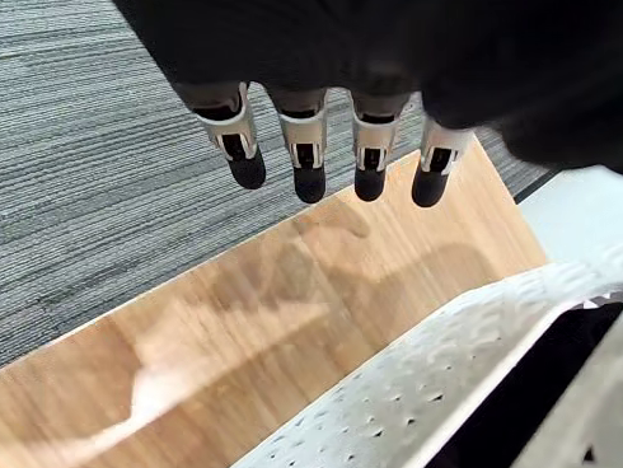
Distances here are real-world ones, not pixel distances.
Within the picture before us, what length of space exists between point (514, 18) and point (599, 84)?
0.017 m

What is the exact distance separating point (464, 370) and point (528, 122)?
0.060m

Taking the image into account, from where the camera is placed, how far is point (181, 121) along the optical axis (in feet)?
2.220

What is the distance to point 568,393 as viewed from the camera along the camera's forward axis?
0.212ft

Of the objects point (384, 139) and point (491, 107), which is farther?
point (384, 139)

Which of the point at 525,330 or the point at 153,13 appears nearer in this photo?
the point at 153,13

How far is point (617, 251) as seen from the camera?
10.0 cm

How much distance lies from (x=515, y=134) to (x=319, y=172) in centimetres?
13.0

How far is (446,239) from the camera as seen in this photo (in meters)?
0.245

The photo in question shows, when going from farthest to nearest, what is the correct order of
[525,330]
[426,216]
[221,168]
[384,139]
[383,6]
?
[221,168] → [426,216] → [384,139] → [525,330] → [383,6]

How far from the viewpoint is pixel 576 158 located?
6.4 cm

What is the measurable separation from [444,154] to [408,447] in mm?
97

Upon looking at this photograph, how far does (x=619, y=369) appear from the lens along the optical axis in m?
0.061

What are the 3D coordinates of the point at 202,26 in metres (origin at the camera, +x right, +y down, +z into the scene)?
(-0.017, -0.034, 0.067)

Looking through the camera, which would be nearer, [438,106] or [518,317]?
[438,106]

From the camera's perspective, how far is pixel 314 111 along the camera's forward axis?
0.145 metres

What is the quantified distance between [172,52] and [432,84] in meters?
0.047

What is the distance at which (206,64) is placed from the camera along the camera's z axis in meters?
0.076

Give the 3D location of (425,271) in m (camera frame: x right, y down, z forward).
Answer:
(0.072, 0.024, 0.235)

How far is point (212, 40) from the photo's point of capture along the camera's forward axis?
69mm

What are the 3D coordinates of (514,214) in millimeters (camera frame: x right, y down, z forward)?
(148, -14, 267)

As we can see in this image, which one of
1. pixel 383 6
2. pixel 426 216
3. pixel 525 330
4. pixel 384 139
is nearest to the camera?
pixel 383 6
